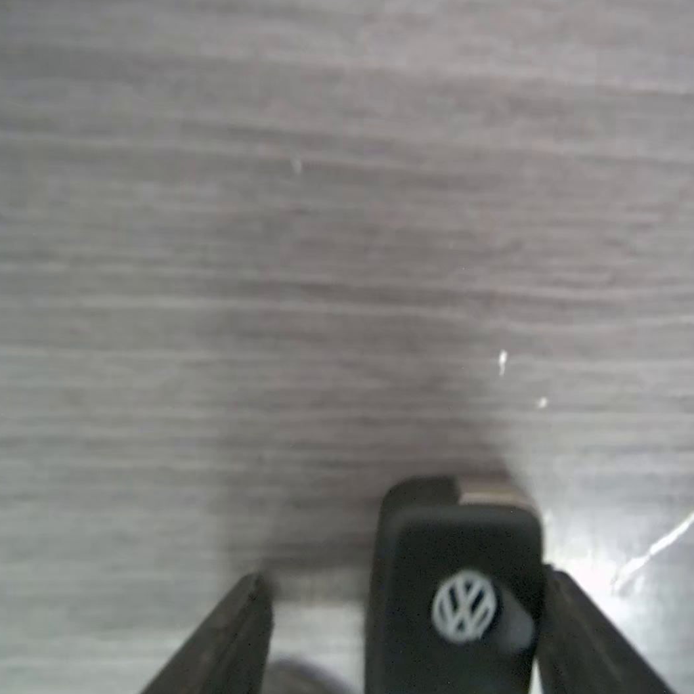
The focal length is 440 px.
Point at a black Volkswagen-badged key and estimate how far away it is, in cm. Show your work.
Pixel: (457, 568)
Edges: (368, 614), (536, 626)
Size in pixels = sqrt((536 - 368)**2 + (626 - 614)**2) = 168 px
Physical size ~ 3.1 cm
Distance = focal length * physical size / size in pixels = 440 * 3.1 / 168 = 8.1 cm
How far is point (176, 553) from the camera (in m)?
0.092
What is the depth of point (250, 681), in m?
0.083
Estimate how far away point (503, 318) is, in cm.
9.0
